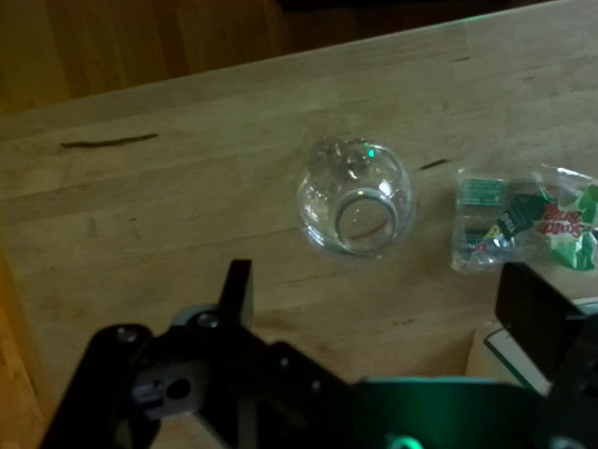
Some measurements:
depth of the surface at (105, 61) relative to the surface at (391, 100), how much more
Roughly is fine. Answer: 85 centimetres
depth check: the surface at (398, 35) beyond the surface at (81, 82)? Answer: no
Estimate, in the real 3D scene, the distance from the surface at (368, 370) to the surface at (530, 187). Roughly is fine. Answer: 21 centimetres
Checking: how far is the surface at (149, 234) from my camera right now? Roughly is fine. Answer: 39 centimetres
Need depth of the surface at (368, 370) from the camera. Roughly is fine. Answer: 42 centimetres
